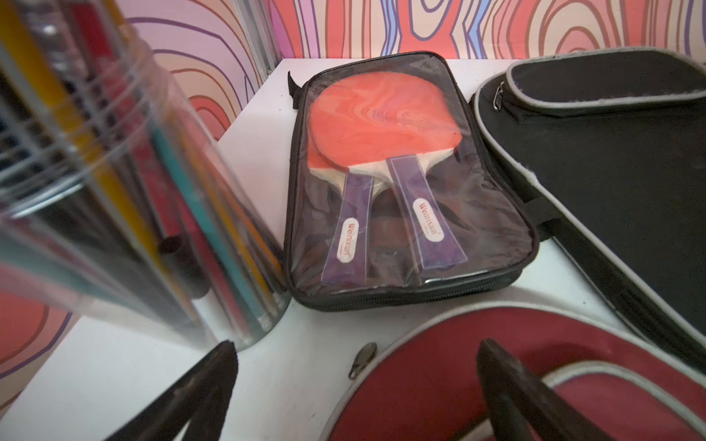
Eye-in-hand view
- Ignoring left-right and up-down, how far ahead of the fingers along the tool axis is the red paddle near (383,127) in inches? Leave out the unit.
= 7.5
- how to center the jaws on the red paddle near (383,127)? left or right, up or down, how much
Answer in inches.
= right 1.1, up 2.0
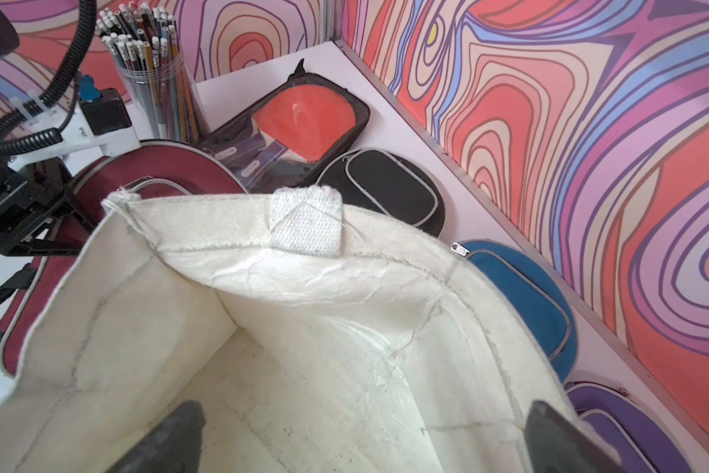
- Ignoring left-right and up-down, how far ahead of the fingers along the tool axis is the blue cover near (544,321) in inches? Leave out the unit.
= 10.5
